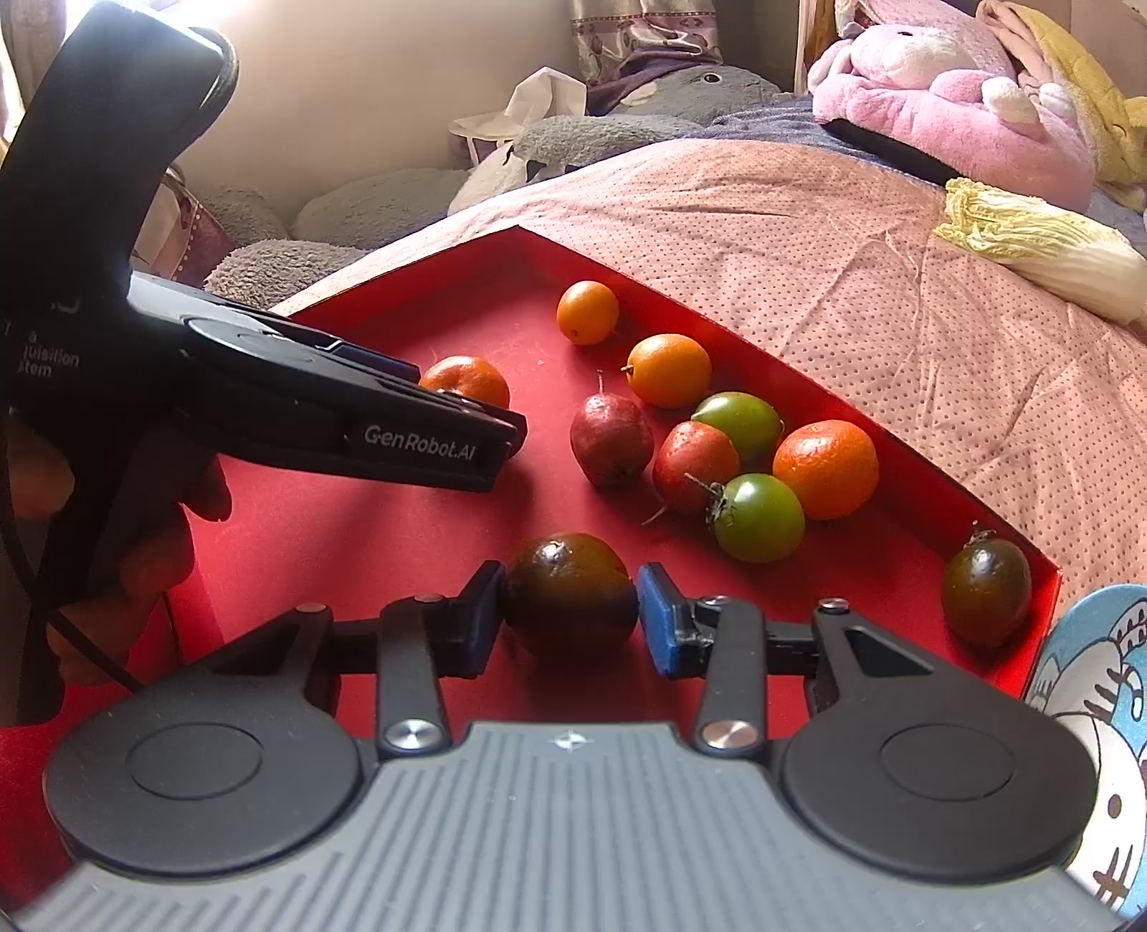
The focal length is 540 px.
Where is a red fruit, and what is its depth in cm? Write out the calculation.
Pixel: (695, 457)
Edge pixels: (662, 499), (723, 432)
Span in the image = sqrt((723 - 662)^2 + (499 - 432)^2) = 91 px
Physical span ≈ 3.2 cm
Distance = focal length * physical span / span in the image = 540 * 3.2 / 91 = 19.0 cm
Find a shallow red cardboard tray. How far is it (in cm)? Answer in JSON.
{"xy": [348, 545], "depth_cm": 19.2}
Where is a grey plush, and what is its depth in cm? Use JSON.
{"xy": [264, 273], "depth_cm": 65.7}
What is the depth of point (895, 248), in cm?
33.1
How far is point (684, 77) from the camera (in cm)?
107.2
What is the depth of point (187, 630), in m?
0.13
